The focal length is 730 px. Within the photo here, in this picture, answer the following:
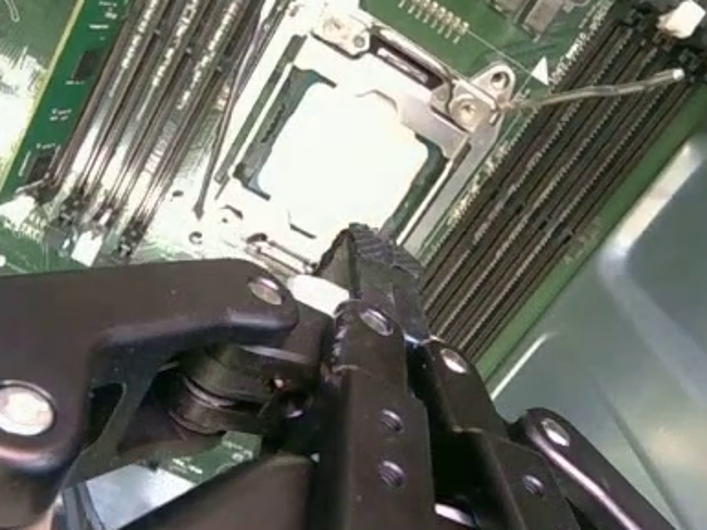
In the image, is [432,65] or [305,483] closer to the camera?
[305,483]

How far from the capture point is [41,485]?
64mm

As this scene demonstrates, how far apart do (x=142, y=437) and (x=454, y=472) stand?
1.73 inches

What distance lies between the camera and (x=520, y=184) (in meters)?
0.243

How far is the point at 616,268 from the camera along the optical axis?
24.4 centimetres

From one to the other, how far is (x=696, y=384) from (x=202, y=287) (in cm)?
13.9

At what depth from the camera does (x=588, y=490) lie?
109mm

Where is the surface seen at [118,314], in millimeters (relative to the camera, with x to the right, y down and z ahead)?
(-29, 6, 88)

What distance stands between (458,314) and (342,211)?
0.191 feet

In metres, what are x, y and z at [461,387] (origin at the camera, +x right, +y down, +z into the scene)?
(0.018, 0.021, 0.123)

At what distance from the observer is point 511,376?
0.264 m

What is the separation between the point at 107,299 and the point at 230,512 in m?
0.033

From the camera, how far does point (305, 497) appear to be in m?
0.079

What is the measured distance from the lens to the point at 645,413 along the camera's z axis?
196 millimetres

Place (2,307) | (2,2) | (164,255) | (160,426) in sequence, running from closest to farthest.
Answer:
(2,307) → (160,426) → (2,2) → (164,255)

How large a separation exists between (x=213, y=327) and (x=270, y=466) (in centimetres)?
2.5

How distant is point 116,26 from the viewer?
0.209 metres

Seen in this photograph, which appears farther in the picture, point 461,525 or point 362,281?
point 362,281

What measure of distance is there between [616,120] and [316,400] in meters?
0.172

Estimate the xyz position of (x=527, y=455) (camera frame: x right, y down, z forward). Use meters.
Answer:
(0.024, 0.027, 0.101)

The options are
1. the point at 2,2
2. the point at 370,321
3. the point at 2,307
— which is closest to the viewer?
the point at 2,307

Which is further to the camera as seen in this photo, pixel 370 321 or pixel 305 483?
pixel 370 321

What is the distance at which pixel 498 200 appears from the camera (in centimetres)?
24.2
